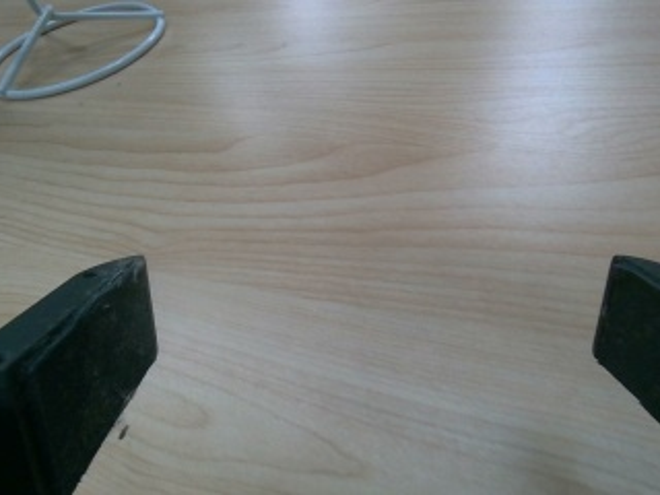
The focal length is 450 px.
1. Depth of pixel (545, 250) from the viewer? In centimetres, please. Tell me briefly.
It's about 15.6 centimetres away.
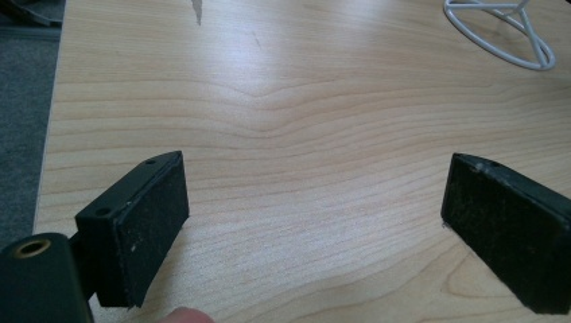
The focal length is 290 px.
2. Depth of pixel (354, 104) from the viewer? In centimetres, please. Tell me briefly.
It's about 17.8 centimetres away.
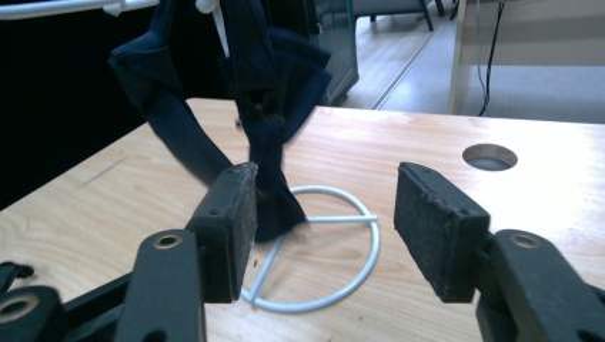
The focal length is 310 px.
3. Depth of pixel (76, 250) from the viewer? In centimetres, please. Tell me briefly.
It's about 32.1 centimetres away.
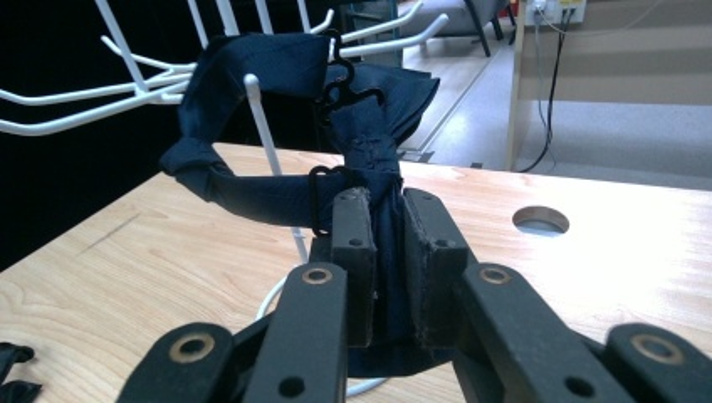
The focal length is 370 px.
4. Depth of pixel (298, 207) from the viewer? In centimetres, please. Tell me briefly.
It's about 12.2 centimetres away.
